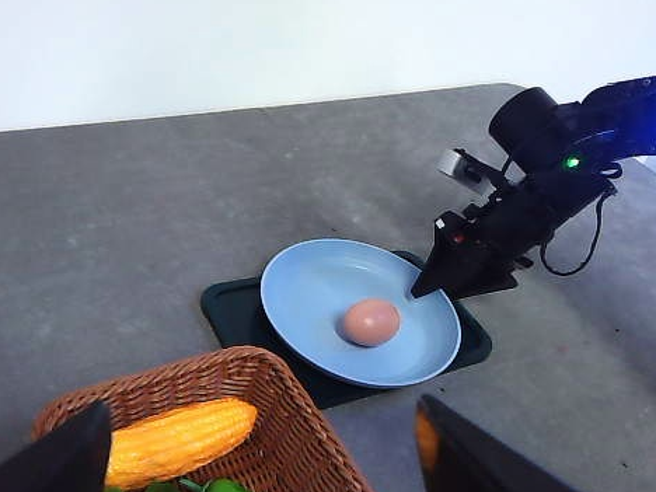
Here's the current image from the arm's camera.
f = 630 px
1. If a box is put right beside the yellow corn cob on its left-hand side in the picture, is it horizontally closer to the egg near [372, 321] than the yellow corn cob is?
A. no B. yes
A
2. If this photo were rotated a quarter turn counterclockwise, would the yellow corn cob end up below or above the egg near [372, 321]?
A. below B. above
A
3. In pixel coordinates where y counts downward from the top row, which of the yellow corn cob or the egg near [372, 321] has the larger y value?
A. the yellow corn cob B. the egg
A
